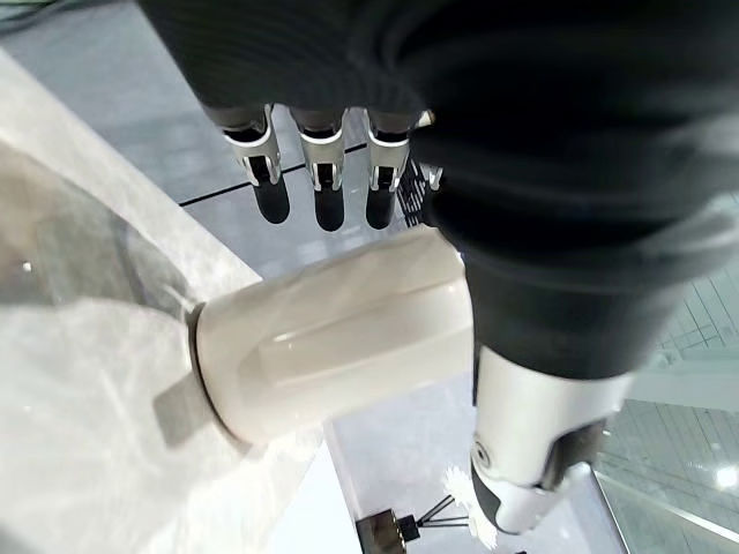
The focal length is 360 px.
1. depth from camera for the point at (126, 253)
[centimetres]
12.0cm from the camera.
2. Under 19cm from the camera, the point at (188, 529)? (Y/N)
Y
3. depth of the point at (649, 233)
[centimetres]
Around 5.4cm.
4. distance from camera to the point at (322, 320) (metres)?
It's 0.140m away.
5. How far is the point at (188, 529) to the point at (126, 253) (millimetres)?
That's roughly 89mm.
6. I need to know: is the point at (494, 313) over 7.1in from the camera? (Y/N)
N
